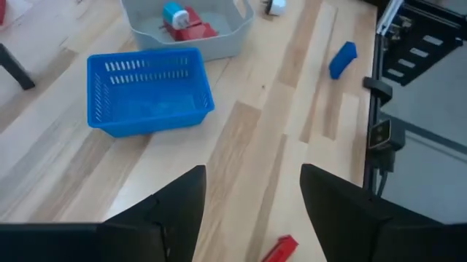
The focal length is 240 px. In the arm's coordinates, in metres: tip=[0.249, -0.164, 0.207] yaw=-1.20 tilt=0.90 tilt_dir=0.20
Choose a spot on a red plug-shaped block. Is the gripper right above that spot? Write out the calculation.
Red plug-shaped block: pixel (287, 247)
Going straight down, the gripper lands at: (207, 235)
Offset right in the picture: about 0.089 m
Offset up in the picture: about -0.015 m
Picture right, in the arm's axes = (cos(yaw), sin(yaw)) = (cos(-1.20), sin(-1.20)) = (0.362, -0.932)
Picture up, in the arm's axes = (-sin(yaw), cos(yaw)) = (0.932, 0.362)
Move = offset right * picture right + offset up * picture up = 0.089 * (0.362, -0.932) + (-0.015) * (0.932, 0.362) = (0.018, -0.088) m
Goal = tip + move = (0.249, -0.164) + (0.018, -0.088) = (0.267, -0.252) m
Length of the move = sqrt(0.018^2 + (-0.088)^2) = 0.090 m
Lined up (within 0.02 m)? 0.090 >= 0.02, so no
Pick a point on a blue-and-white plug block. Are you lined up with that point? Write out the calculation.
Blue-and-white plug block: pixel (346, 55)
Going straight down, the gripper lands at: (207, 235)
Offset right in the picture: about 0.219 m
Offset up in the picture: about 0.290 m
Picture right, in the arm's axes = (cos(yaw), sin(yaw)) = (cos(-1.20), sin(-1.20)) = (0.362, -0.932)
Picture up, in the arm's axes = (-sin(yaw), cos(yaw)) = (0.932, 0.362)
Move = offset right * picture right + offset up * picture up = 0.219 * (0.362, -0.932) + 0.290 * (0.932, 0.362) = (0.350, -0.099) m
Goal = tip + move = (0.249, -0.164) + (0.350, -0.099) = (0.599, -0.263) m
Length of the move = sqrt(0.350^2 + (-0.099)^2) = 0.364 m
Lined up (within 0.02 m)? 0.364 >= 0.02, so no
